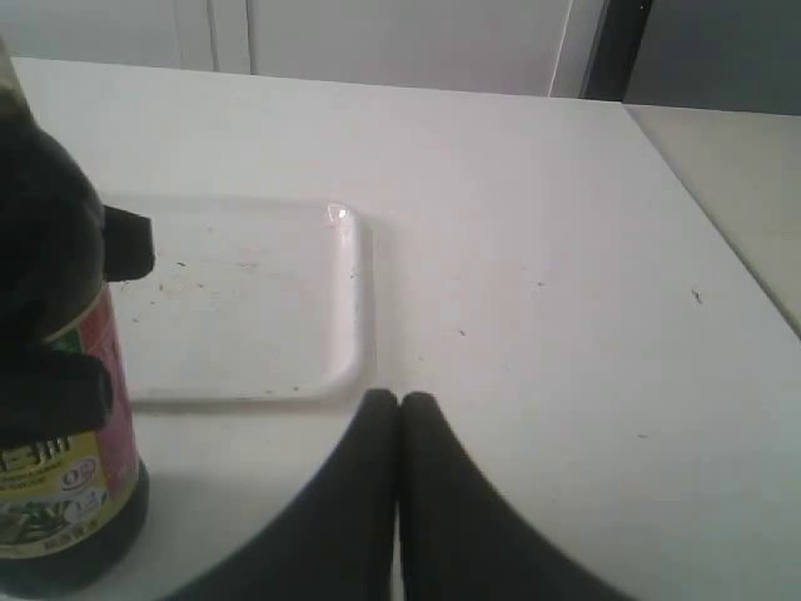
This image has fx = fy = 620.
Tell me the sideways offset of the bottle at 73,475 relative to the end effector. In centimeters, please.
left: 10.2
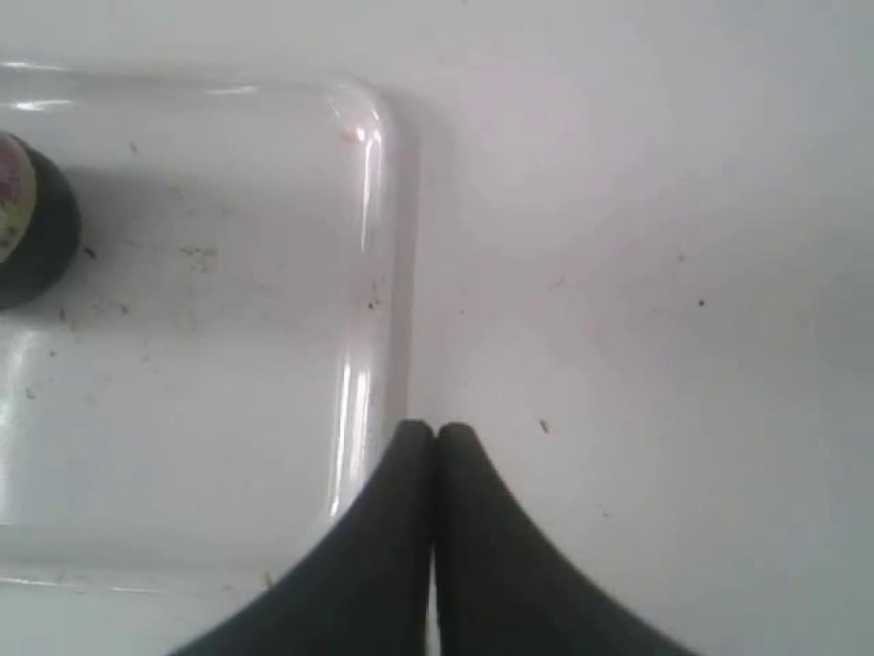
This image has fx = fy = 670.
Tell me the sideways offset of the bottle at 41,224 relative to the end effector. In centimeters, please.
left: 13.3
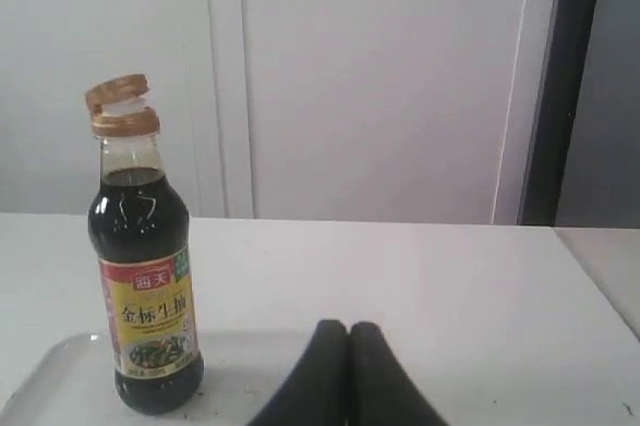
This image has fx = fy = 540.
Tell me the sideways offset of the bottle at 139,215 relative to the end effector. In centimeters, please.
left: 13.5
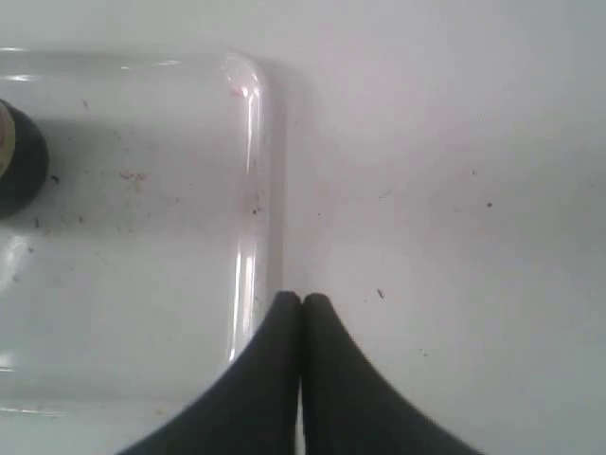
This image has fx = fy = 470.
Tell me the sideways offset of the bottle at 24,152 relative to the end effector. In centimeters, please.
left: 13.4
